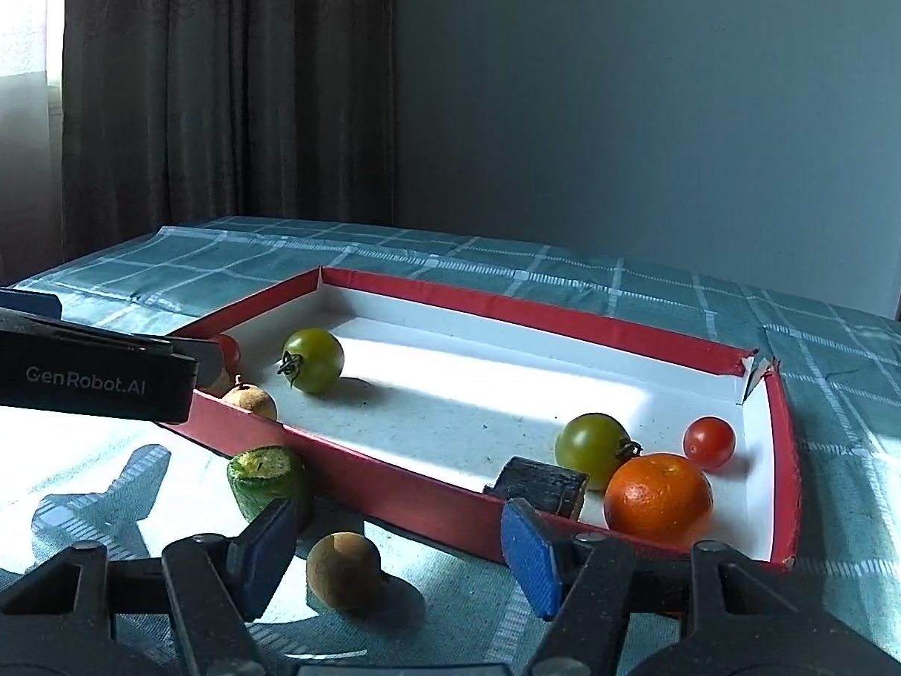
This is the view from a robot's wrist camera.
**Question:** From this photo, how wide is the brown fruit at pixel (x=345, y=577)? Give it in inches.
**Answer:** Around 1.0 in.

